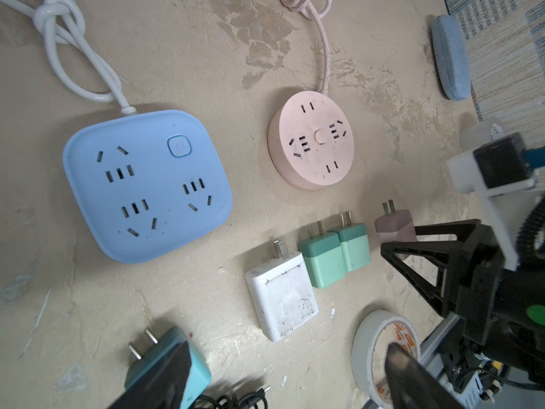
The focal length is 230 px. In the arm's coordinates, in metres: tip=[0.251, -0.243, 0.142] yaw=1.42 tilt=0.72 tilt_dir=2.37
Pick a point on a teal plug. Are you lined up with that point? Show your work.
Teal plug: pixel (200, 368)
Spot straight below the gripper: (220, 271)
Gap right in the image: about -0.019 m
Gap up in the image: about -0.061 m
Image right, in the arm's axes = (cos(yaw), sin(yaw)) = (cos(1.42), sin(1.42)) = (0.150, 0.989)
Image up, in the arm's axes = (-sin(yaw), cos(yaw)) = (-0.989, 0.150)
Move = gap right * image right + gap up * image up = -0.019 * (0.150, 0.989) + (-0.061) * (-0.989, 0.150) = (0.057, -0.028) m
New position = tip + move = (0.251, -0.243) + (0.057, -0.028) = (0.308, -0.271) m
Distance to move = sqrt(0.057^2 + (-0.028)^2) = 0.064 m
Lined up (within 0.02 m)? 0.064 >= 0.02, so no
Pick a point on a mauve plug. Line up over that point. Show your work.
Mauve plug: pixel (393, 223)
Spot straight below the gripper: (220, 271)
Gap right in the image: about 0.188 m
Gap up in the image: about 0.040 m
Image right, in the arm's axes = (cos(yaw), sin(yaw)) = (cos(1.42), sin(1.42)) = (0.150, 0.989)
Image up, in the arm's axes = (-sin(yaw), cos(yaw)) = (-0.989, 0.150)
Move = gap right * image right + gap up * image up = 0.188 * (0.150, 0.989) + 0.040 * (-0.989, 0.150) = (-0.011, 0.192) m
New position = tip + move = (0.251, -0.243) + (-0.011, 0.192) = (0.240, -0.051) m
Distance to move = sqrt((-0.011)^2 + 0.192^2) = 0.192 m
Lined up already (within 0.02 m)? 0.192 >= 0.02, so no
